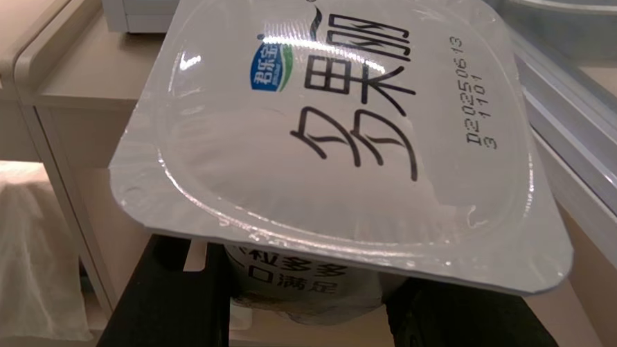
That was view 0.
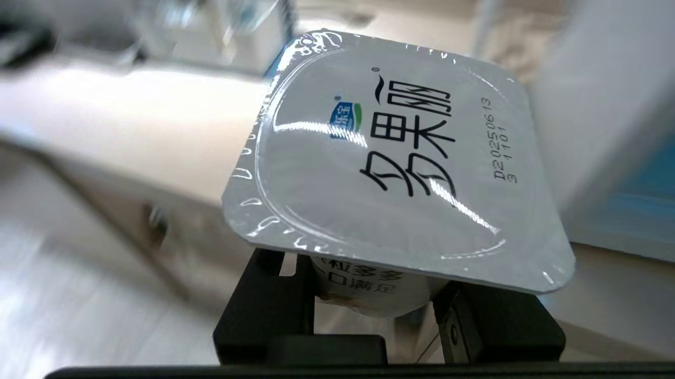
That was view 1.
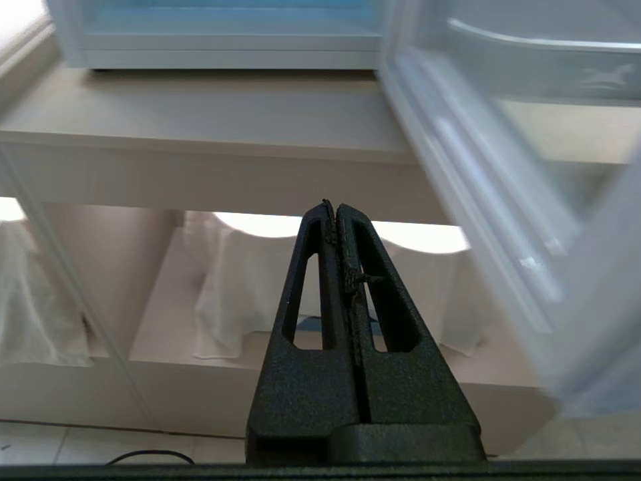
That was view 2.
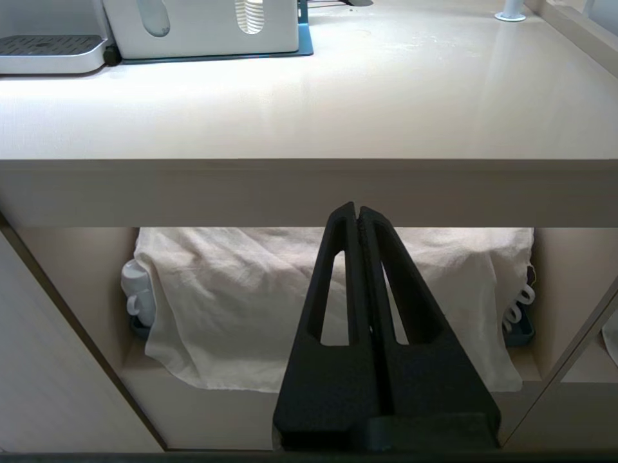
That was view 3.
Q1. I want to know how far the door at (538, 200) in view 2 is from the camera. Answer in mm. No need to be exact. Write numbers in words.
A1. Two hundred eighty-six millimetres

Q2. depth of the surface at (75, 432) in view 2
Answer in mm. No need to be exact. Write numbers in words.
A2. One thousand sixty-four millimetres

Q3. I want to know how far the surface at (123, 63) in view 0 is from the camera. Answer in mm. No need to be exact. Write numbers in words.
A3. Four hundred fifty-three millimetres

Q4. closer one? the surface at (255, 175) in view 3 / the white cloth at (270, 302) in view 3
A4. The surface at (255, 175) in view 3

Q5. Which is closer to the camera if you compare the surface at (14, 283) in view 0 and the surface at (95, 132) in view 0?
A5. The surface at (95, 132) in view 0

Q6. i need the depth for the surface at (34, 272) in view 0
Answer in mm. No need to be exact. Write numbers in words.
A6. Seven hundred ten millimetres

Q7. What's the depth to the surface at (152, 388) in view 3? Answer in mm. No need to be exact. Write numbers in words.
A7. Eight hundred forty-three millimetres

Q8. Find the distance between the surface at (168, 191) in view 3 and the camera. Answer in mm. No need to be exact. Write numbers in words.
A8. Four hundred seventy-seven millimetres

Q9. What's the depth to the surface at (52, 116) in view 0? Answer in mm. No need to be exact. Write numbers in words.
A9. Four hundred twenty-nine millimetres

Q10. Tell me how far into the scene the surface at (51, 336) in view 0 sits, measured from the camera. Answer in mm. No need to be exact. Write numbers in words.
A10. Seven hundred forty-six millimetres

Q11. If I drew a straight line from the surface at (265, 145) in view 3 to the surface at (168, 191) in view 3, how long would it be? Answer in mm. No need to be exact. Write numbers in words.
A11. One hundred twenty-three millimetres

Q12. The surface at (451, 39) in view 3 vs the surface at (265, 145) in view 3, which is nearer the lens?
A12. The surface at (265, 145) in view 3

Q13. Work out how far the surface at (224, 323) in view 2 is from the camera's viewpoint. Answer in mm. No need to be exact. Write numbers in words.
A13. Seven hundred eighty-eight millimetres

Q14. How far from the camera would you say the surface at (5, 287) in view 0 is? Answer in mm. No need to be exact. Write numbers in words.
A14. Seven hundred nineteen millimetres

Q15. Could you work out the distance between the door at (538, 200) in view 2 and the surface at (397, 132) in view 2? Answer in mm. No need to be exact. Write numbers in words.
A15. One hundred eighty-nine millimetres

